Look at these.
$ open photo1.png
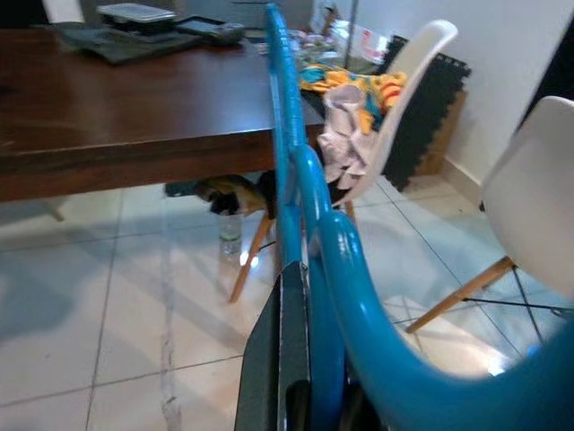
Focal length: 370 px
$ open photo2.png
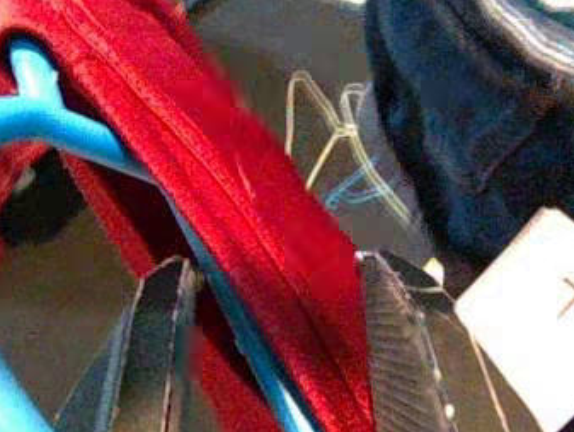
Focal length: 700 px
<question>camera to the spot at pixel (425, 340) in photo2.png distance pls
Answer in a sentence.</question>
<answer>The spot at pixel (425, 340) in photo2.png is at a depth of 8.5 cm.</answer>
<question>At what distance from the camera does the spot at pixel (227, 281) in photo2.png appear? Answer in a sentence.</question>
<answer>From the lens, the spot at pixel (227, 281) in photo2.png is about 10.4 cm away.</answer>
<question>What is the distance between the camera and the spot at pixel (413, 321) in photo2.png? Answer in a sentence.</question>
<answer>The range from the camera to the spot at pixel (413, 321) in photo2.png is 8.7 cm.</answer>
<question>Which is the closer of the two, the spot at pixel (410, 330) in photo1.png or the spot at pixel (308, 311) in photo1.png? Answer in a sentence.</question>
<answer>Looking at the spot at pixel (410, 330) in photo1.png and the spot at pixel (308, 311) in photo1.png, what sits nearer the lens is the spot at pixel (308, 311) in photo1.png.</answer>
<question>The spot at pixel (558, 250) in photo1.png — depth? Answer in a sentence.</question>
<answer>The spot at pixel (558, 250) in photo1.png appears at a camera distance of 66.8 cm.</answer>
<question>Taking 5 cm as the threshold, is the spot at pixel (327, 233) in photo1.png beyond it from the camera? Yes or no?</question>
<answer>yes</answer>
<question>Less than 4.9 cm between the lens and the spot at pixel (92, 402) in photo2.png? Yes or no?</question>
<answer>no</answer>
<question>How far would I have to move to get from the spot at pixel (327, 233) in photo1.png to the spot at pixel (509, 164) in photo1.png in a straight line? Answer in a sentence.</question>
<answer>The spot at pixel (327, 233) in photo1.png and the spot at pixel (509, 164) in photo1.png sit about 77.4 cm from each other.</answer>
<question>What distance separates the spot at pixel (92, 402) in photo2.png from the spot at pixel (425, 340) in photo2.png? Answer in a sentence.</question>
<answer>In the real scene, the spot at pixel (92, 402) in photo2.png and the spot at pixel (425, 340) in photo2.png are separated by 3.9 cm, point to point.</answer>
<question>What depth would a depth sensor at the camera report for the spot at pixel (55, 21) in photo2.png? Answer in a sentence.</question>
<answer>The camera sees the spot at pixel (55, 21) in photo2.png at a depth of 10.8 cm.</answer>
